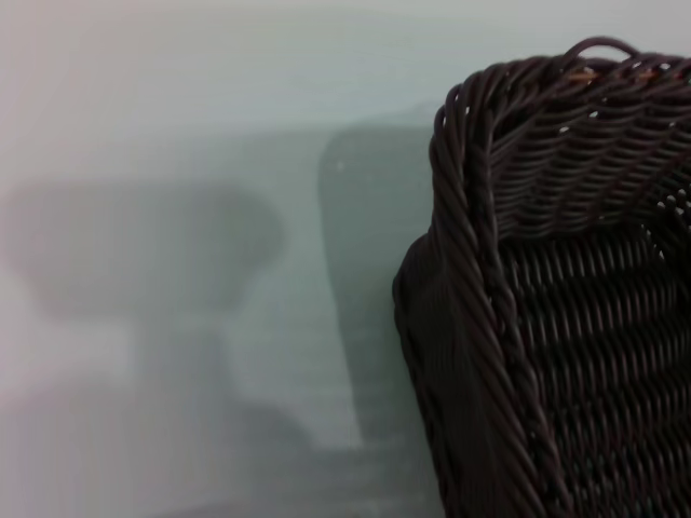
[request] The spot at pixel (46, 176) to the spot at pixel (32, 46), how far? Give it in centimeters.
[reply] Estimated: 6.6cm.
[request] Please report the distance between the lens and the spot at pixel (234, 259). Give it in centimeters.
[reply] Looks like 30.1cm.
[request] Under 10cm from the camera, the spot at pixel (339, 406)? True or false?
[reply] false
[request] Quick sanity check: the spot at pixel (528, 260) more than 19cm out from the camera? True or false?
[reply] true
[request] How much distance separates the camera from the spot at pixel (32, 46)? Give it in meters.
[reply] It's 0.306m away.
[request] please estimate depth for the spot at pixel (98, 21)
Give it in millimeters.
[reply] About 320mm from the camera.
